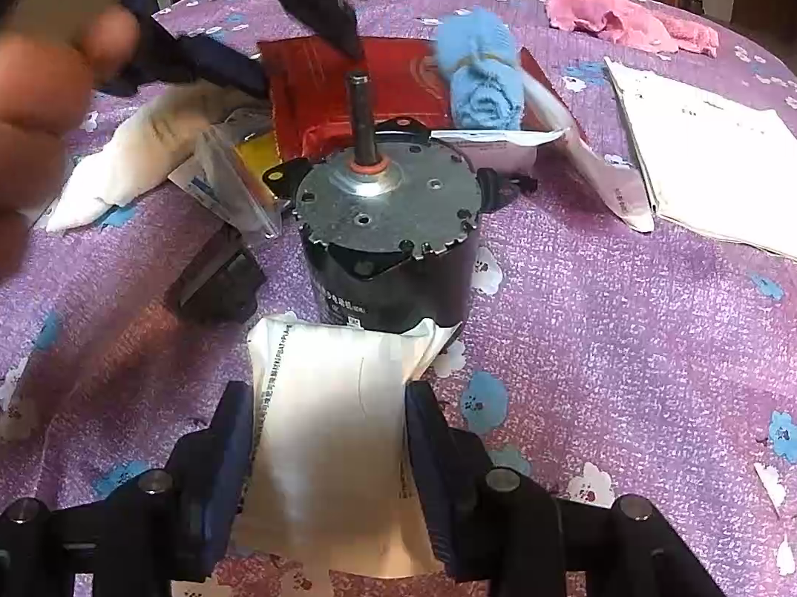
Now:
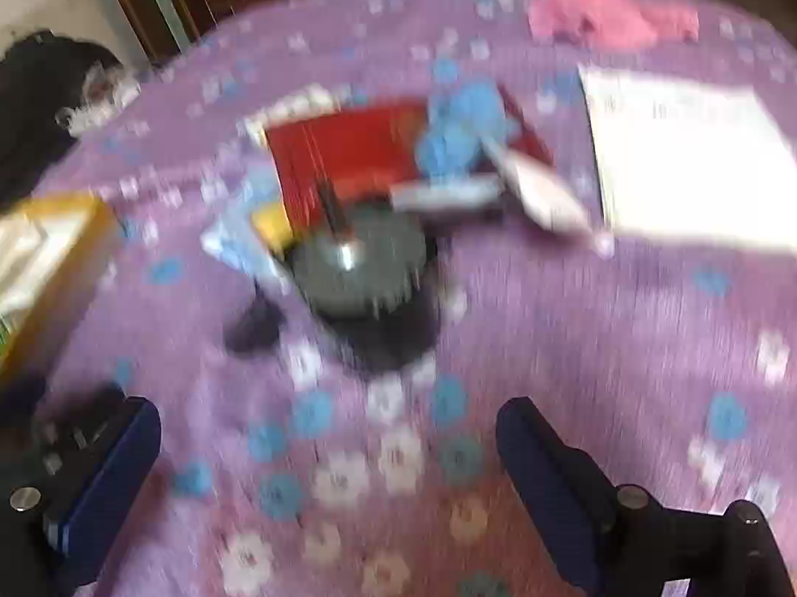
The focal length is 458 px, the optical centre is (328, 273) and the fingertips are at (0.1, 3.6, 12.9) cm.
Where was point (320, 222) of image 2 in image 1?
[336, 150]
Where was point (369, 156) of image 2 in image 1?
[385, 100]
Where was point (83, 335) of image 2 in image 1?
[4, 280]
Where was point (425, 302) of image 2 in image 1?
[461, 267]
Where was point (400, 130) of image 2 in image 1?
[423, 75]
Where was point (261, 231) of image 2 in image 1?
[246, 168]
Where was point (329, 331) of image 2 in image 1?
[329, 295]
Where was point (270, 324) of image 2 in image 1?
[242, 285]
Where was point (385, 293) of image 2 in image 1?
[427, 239]
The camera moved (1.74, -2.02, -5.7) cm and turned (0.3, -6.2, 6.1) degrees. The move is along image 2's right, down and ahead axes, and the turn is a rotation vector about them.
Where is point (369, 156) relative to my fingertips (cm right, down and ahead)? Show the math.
Match in image 1: (385, 100)
Lens distortion: too large to triangulate
Depth by eye ≈ 24.7 cm
Right of the camera ≈ 2.3 cm
Down from the camera ≈ -6.5 cm
Offset = (right, down, depth) - fingertips = (2.3, -6.5, 24.7) - (0.1, 3.6, 12.9) = (2.2, -10.1, 11.8) cm
Would closing now pinch that exact spot? no
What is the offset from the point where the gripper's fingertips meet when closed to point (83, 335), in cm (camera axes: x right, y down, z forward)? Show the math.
Match in image 1: (4, 280)
Lens distortion: large, but it mostly cancels out here
With the camera's turn undone = (4, 280) rotated by (-0.3, 6.2, -6.1) degrees = (76, 311)
Disparity in y = 311 - 335 = -24 px
Pixels from centre = 311 - 273 = 38 px
Depth = (focal length × move down - pixels from centre × move ahead) / disparity = (458 × (-2.02) - 38 × (-5.7)) / (-24) = (-925.16 - (-216.6)) / (-24) = -708.56 / (-24) = 29.5 cm
Right of the camera ≈ -17.7 cm
Down from the camera ≈ 4.5 cm
Offset = (right, down, depth) - fingertips = (-17.7, 4.5, 29.5) - (0.1, 3.6, 12.9) = (-17.8, 0.9, 16.6) cm
Would closing now pinch that exact spot? no
